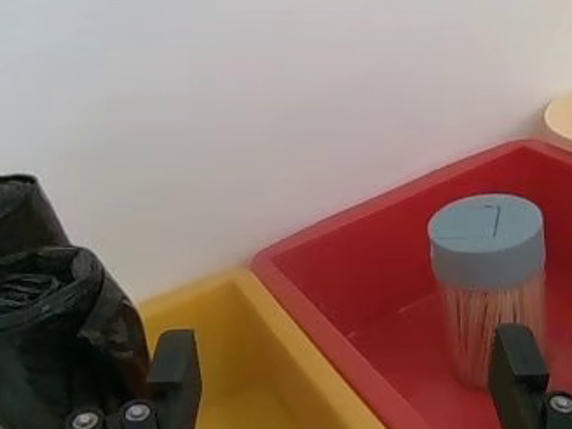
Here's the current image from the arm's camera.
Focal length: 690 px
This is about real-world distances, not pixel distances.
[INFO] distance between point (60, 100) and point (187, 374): 17.6 cm.
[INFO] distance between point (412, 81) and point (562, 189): 10.5 cm.
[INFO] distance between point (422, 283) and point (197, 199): 14.3 cm.
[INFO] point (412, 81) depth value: 38.2 cm.
